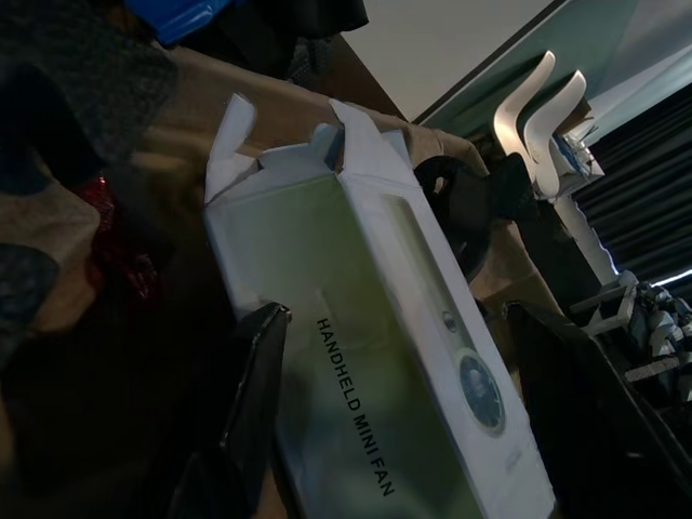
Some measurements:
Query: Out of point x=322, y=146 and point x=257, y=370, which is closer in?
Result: Closer: point x=257, y=370
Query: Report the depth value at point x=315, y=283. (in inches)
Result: Its depth is about 4.9 inches.
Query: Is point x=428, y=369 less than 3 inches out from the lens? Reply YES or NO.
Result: NO
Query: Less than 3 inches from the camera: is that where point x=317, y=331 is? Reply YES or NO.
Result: NO
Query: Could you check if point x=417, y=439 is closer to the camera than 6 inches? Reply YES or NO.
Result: YES
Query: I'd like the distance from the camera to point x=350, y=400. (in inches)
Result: Depth: 4.6 inches.
